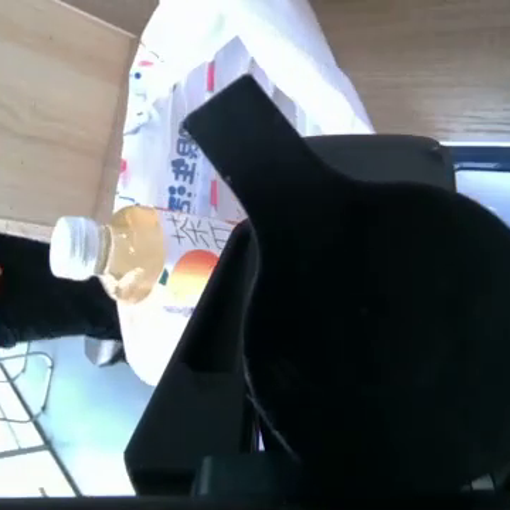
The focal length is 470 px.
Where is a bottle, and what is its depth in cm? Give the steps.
Pixel: (146, 252)
Edges: (128, 304), (146, 208)
Span in pixels = √((146 - 128)² + (304 - 208)²) = 98 px
Physical span ≈ 6.6 cm
Depth = focal length · physical span / span in pixels = 470 · 6.6 / 98 = 31.7 cm
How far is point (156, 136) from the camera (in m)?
0.440
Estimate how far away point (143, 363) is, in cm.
34.6
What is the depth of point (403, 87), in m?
0.341
